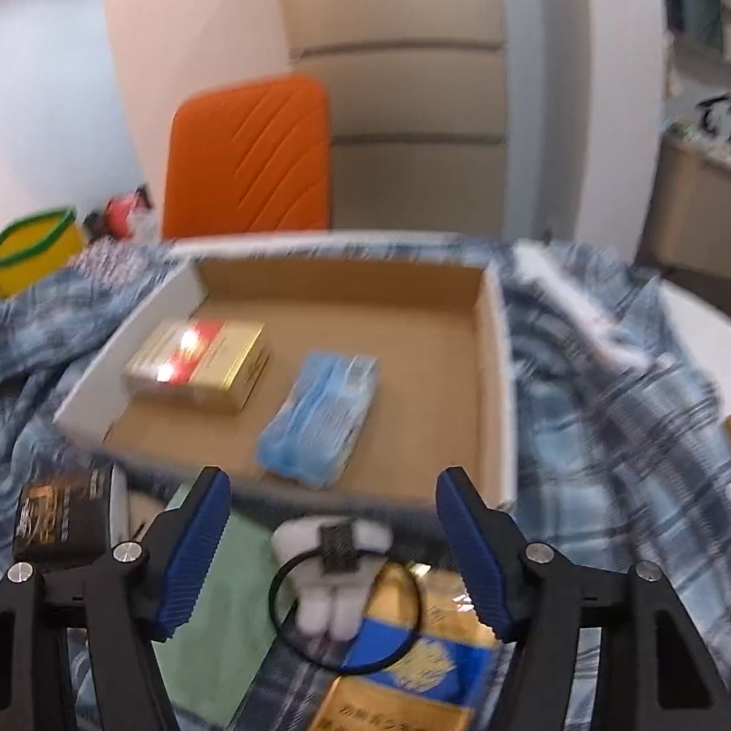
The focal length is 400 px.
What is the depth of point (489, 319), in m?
0.229
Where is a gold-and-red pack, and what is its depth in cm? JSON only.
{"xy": [196, 357], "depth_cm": 24.0}
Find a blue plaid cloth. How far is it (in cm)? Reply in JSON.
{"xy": [613, 426], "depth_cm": 17.5}
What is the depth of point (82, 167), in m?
2.292
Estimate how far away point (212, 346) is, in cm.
24.6
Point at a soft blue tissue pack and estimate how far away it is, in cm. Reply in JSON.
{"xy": [317, 415], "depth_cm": 19.6}
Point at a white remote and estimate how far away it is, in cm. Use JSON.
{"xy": [584, 316], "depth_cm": 22.8}
